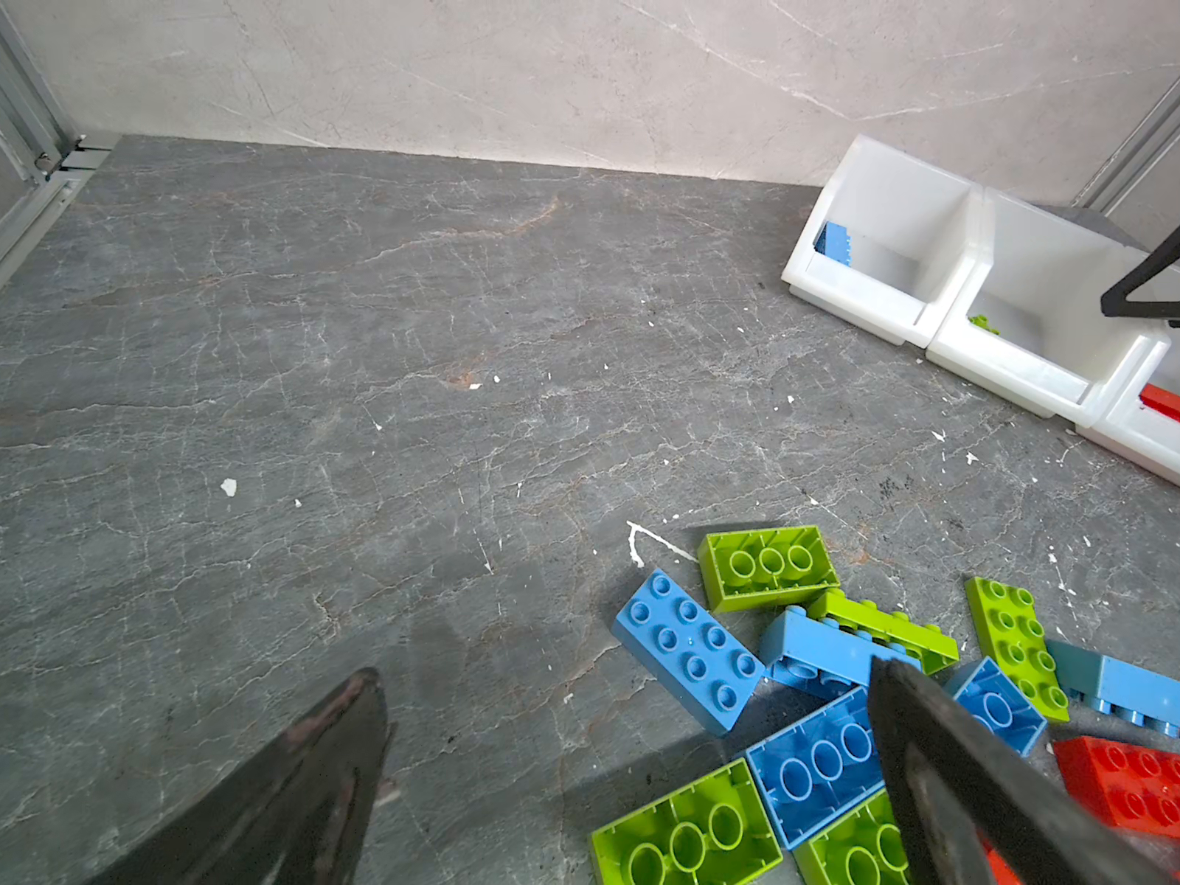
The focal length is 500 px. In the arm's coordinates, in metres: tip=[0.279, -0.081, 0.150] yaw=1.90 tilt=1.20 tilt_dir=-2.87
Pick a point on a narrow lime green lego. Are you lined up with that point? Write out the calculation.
Narrow lime green lego: pixel (701, 837)
Going straight down, the gripper lands at: (577, 804)
Gap right in the image ~ 0.045 m
Gap up in the image ~ -0.011 m
Image right, in the arm's axes = (cos(yaw), sin(yaw)) = (cos(1.90), sin(1.90)) = (-0.323, 0.946)
Image up, in the arm's axes = (-sin(yaw), cos(yaw)) = (-0.946, -0.323)
Move = gap right * image right + gap up * image up = 0.045 * (-0.323, 0.946) + (-0.011) * (-0.946, -0.323) = (-0.004, 0.046) m
Target = tip + move = (0.279, -0.081) + (-0.004, 0.046) = (0.275, -0.035) m
Length of the move = sqrt((-0.004)**2 + 0.046**2) = 0.046 m
Lined up (within 0.02 m)? 0.046 >= 0.02, so no
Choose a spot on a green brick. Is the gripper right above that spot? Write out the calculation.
Green brick: pixel (770, 566)
Going straight down, the gripper lands at: (577, 804)
Gap right in the image ~ 0.093 m
Gap up in the image ~ 0.093 m
Image right, in the arm's axes = (cos(yaw), sin(yaw)) = (cos(1.90), sin(1.90)) = (-0.323, 0.946)
Image up, in the arm's axes = (-sin(yaw), cos(yaw)) = (-0.946, -0.323)
Move = gap right * image right + gap up * image up = 0.093 * (-0.323, 0.946) + 0.093 * (-0.946, -0.323) = (-0.118, 0.058) m
Target = tip + move = (0.279, -0.081) + (-0.118, 0.058) = (0.161, -0.023) m
Length of the move = sqrt((-0.118)**2 + 0.058**2) = 0.131 m
Lined up (within 0.02 m)? 0.131 >= 0.02, so no
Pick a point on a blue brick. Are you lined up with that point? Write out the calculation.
Blue brick: pixel (686, 650)
Going straight down, the gripper lands at: (577, 804)
Gap right in the image ~ 0.044 m
Gap up in the image ~ 0.051 m
Image right, in the arm's axes = (cos(yaw), sin(yaw)) = (cos(1.90), sin(1.90)) = (-0.323, 0.946)
Image up, in the arm's axes = (-sin(yaw), cos(yaw)) = (-0.946, -0.323)
Move = gap right * image right + gap up * image up = 0.044 * (-0.323, 0.946) + 0.051 * (-0.946, -0.323) = (-0.062, 0.025) m
Target = tip + move = (0.279, -0.081) + (-0.062, 0.025) = (0.217, -0.056) m
Length of the move = sqrt((-0.062)**2 + 0.025**2) = 0.067 m
Lined up (within 0.02 m)? 0.067 >= 0.02, so no
